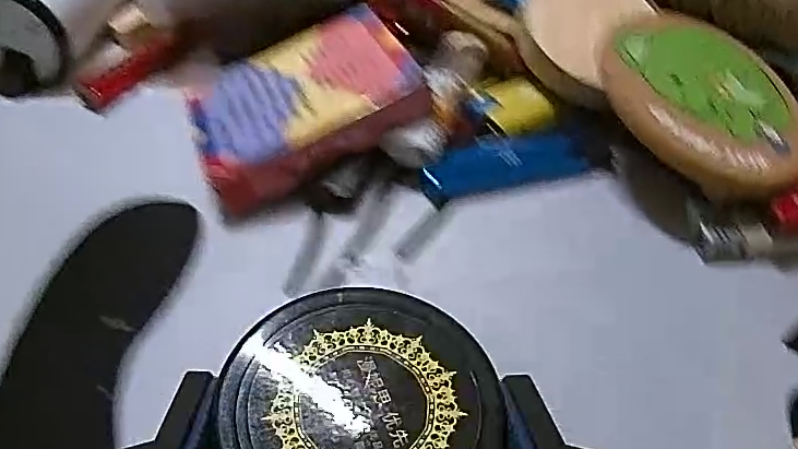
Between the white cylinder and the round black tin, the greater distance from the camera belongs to the white cylinder.
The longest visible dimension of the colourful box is 8.9 cm.
